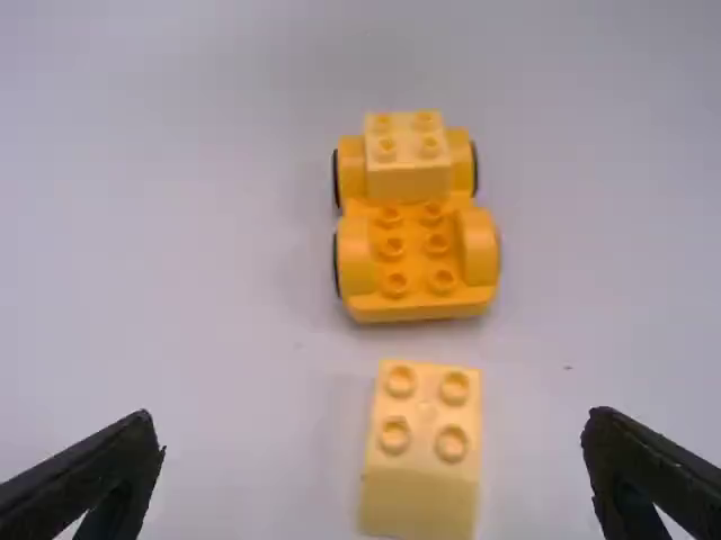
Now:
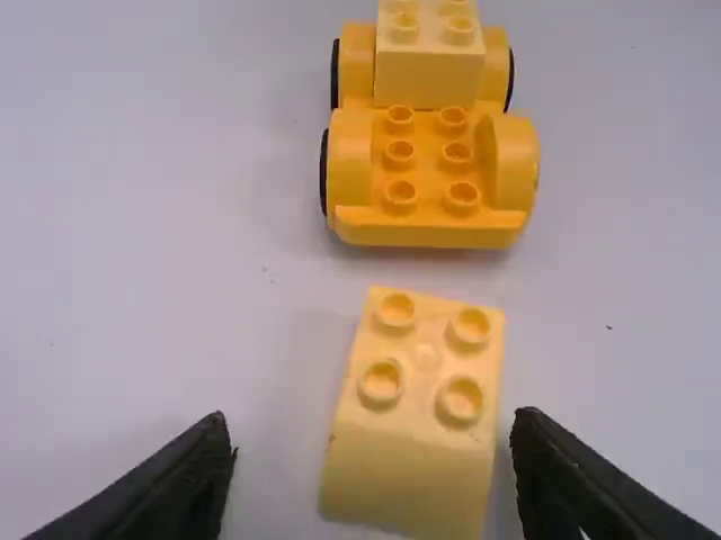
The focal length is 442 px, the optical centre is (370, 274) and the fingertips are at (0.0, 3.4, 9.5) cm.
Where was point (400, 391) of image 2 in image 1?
[408, 439]
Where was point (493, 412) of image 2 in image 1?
[477, 449]
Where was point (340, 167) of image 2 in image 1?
[348, 266]
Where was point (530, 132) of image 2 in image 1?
[489, 222]
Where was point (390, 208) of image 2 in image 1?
[389, 295]
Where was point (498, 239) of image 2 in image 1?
[474, 309]
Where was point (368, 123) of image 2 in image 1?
[367, 229]
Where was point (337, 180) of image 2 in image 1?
[347, 276]
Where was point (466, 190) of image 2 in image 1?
[445, 275]
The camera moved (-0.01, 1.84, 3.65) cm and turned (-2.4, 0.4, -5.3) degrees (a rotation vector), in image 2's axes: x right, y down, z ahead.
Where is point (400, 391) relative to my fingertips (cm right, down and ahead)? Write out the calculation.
Same point in image 1: (408, 439)
Lens distortion: small
With the camera's turn undone = (408, 439) rotated by (2.4, -0.4, 5.3) degrees = (390, 421)
Disparity in y = 421 - 391 = 30 px
Pixels from centre = 421 - 274 = 147 px
Depth = (focal length · move down - pixels from centre · move ahead) / disparity = (442 · 1.84 - 147 · 3.65) / 30 = (813.28 - 536.55) / 30 = 276.73 / 30 = 9.2 cm
Right of the camera = (x - centre x) · depth / focal length = (400 - 370) · 9.2 / 442 = 0.6 cm
Down from the camera = (y - centre y) · depth / focal length = (391 - 274) · 9.2 / 442 = 2.4 cm
From the fingertips = (right, down, depth) - fingertips = (0.6, 2.4, 9.2) - (0.0, 3.4, 9.5) = (0.6, -1.0, -0.3) cm
Between the fingers? maybe
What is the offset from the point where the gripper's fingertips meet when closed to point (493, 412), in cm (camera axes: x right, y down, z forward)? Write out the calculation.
Same point in image 1: (477, 449)
Lens distortion: small
With the camera's turn undone = (477, 449) rotated by (2.4, -0.4, 5.3) degrees = (457, 436)
Disparity in x = 457 - 493 = -36 px
Pixels from centre = 457 - 370 = 87 px
Depth = (focal length · move right - pixels from centre · move ahead) / disparity = (442 · (-0.01) - 87 · 3.65) / (-36) = (-4.42 - 317.55) / (-36) = -321.97 / (-36) = 8.9 cm
Right of the camera = (x - centre x) · depth / focal length = (493 - 370) · 8.9 / 442 = 2.5 cm
Down from the camera = (y - centre y) · depth / focal length = (412 - 274) · 8.9 / 442 = 2.8 cm
From the fingertips = (right, down, depth) - fingertips = (2.5, 2.8, 8.9) - (0.0, 3.4, 9.5) = (2.5, -0.6, -0.6) cm
Between the fingers? maybe
